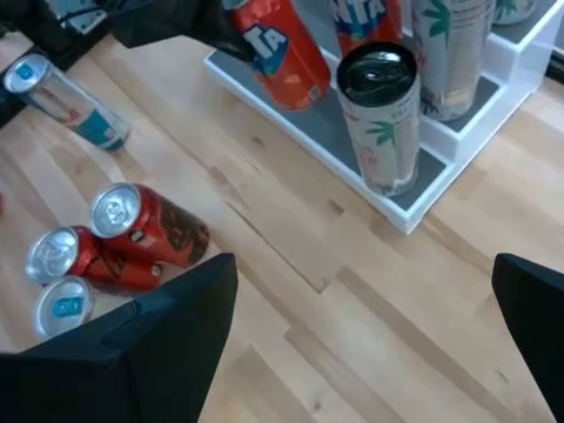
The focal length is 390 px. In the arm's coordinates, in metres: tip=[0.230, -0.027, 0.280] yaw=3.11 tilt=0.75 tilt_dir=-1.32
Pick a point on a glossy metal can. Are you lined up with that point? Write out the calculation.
Glossy metal can: at (71, 252)
Spot straight below the gripper: (425, 330)
Gap right in the picture ≈ -0.301 m
Gap up in the picture ≈ 0.063 m
Picture right, in the arm's axes = (cos(yaw), sin(yaw)) = (cos(3.11), sin(3.11)) = (-1.000, 0.032)
Picture up, in the arm's axes = (-sin(yaw), cos(yaw)) = (-0.032, -1.000)
Move = gap right · picture right + gap up · picture up = -0.301 · (-1.000, 0.032) + 0.063 · (-0.032, -1.000) = (0.299, -0.073) m
New position = tip + move = (0.230, -0.027) + (0.299, -0.073) = (0.529, -0.100) m
Distance to move = √(0.299² + (-0.073)²) = 0.308 m
Lined up (within 0.02 m)? 0.308 ≥ 0.02, so no
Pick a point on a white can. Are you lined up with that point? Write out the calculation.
White can: at (378, 75)
Spot straight below the gripper: (425, 330)
Gap right in the picture ≈ -0.010 m
Gap up in the picture ≈ 0.153 m
Picture right, in the arm's axes = (cos(yaw), sin(yaw)) = (cos(3.11), sin(3.11)) = (-1.000, 0.032)
Picture up, in the arm's axes = (-sin(yaw), cos(yaw)) = (-0.032, -1.000)
Move = gap right · picture right + gap up · picture up = -0.010 · (-1.000, 0.032) + 0.153 · (-0.032, -1.000) = (0.005, -0.153) m
New position = tip + move = (0.230, -0.027) + (0.005, -0.153) = (0.235, -0.180) m
Distance to move = √(0.005² + (-0.153)²) = 0.153 m
Lined up (within 0.02 m)? 0.153 ≥ 0.02, so no
